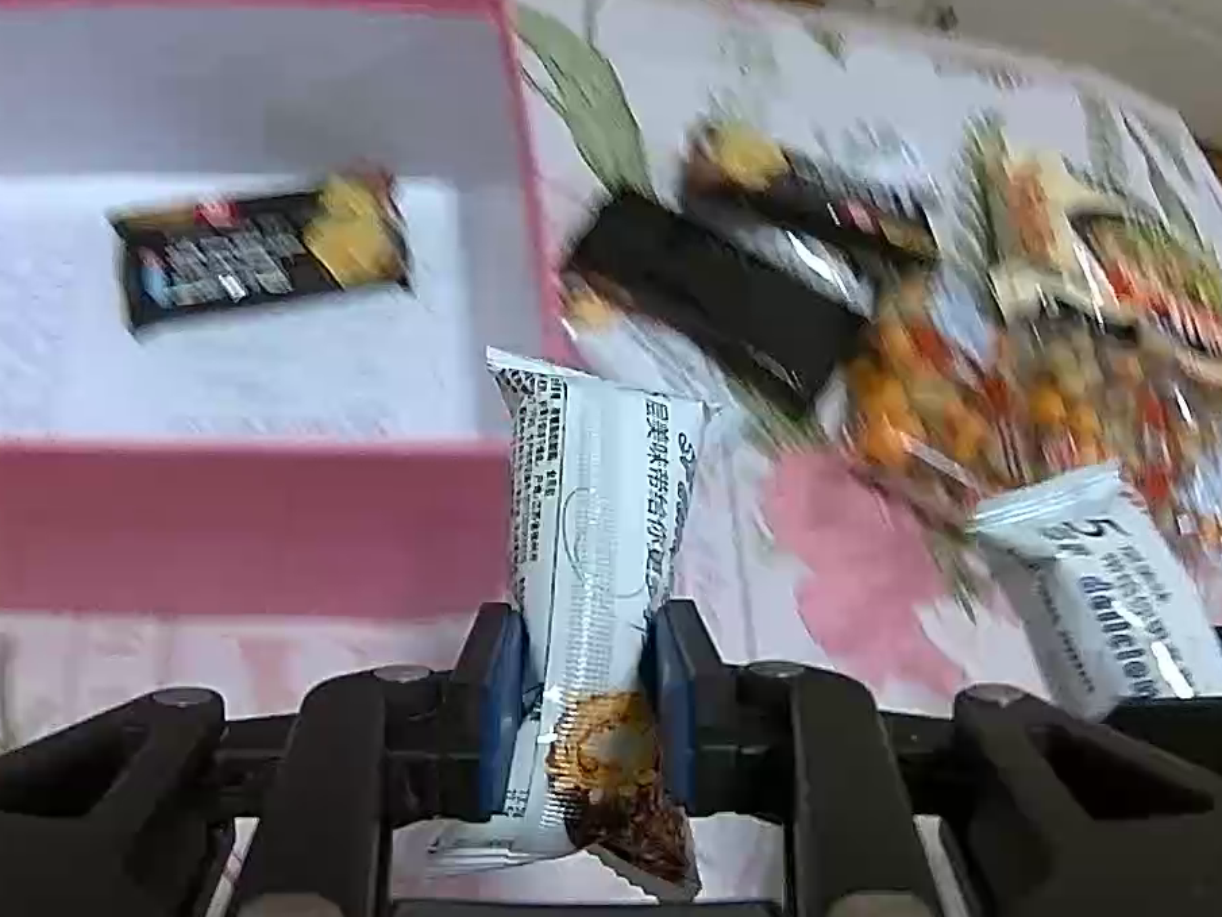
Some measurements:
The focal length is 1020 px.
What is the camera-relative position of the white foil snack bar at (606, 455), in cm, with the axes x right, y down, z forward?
(0.5, 1.0, 16.6)
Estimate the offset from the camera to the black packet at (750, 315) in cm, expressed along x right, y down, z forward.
(7.3, -3.4, 41.9)
